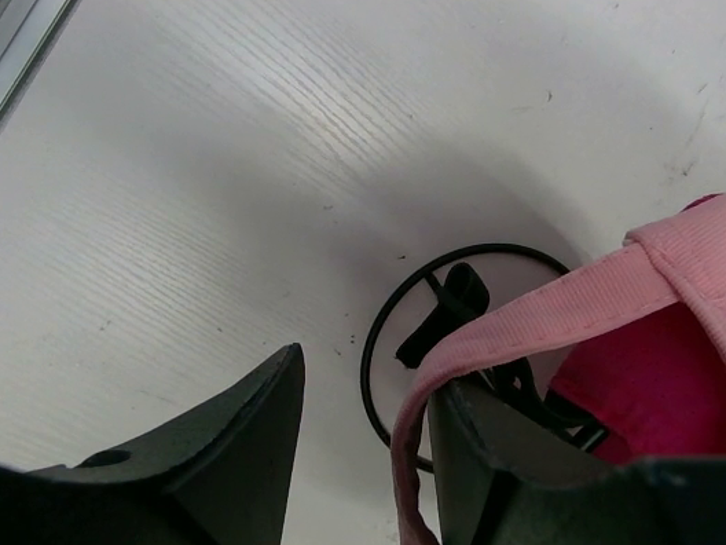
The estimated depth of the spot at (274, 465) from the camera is 110 mm.
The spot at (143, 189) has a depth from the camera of 255 mm.
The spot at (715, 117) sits 293 mm from the camera.
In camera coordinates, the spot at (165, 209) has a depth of 258 mm.
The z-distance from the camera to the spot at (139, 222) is 258 mm.
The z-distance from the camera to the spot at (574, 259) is 301 mm.
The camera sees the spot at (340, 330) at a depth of 288 mm.
